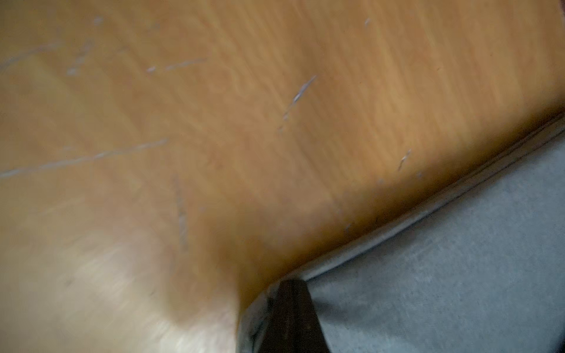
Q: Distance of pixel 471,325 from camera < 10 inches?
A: Yes.
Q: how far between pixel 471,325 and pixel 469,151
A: 4.6 inches.
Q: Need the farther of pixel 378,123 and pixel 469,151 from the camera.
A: Pixel 469,151.
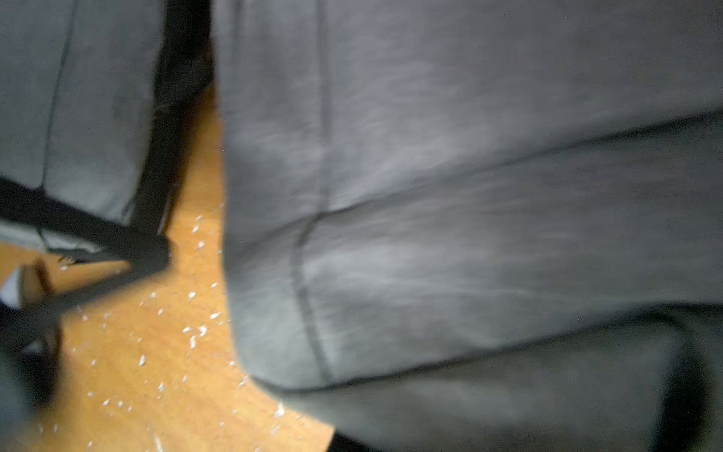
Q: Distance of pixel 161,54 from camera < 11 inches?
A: Yes.
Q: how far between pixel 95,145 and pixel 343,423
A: 9.1 inches.
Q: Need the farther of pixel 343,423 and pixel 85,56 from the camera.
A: Pixel 85,56.
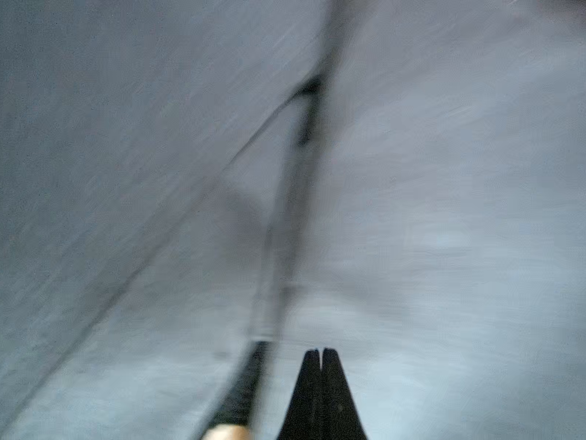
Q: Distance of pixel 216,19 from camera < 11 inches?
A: Yes.
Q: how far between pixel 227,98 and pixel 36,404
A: 6.1 inches.
